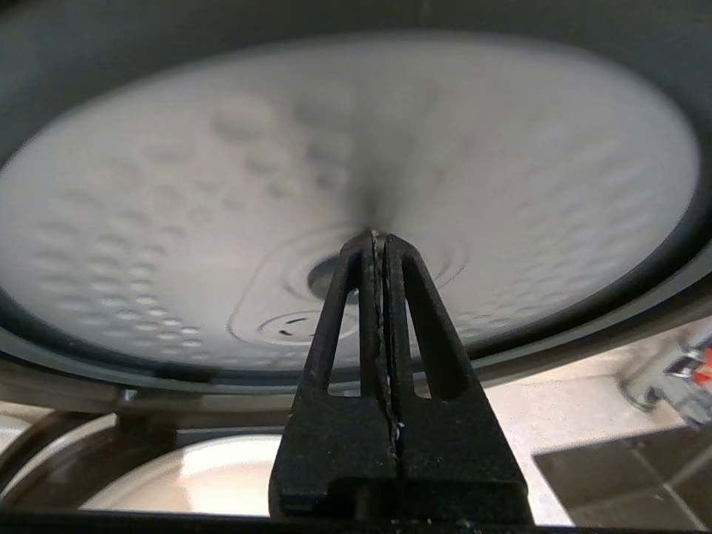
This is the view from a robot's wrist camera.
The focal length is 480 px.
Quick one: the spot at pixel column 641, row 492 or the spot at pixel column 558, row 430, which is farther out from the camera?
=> spot at pixel column 641, row 492
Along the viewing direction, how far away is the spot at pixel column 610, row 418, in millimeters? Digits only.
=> 652
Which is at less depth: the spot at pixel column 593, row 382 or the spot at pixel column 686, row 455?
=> spot at pixel column 593, row 382
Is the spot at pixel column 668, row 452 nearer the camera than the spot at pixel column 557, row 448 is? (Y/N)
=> N
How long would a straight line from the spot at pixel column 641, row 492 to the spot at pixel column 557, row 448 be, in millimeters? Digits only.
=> 403
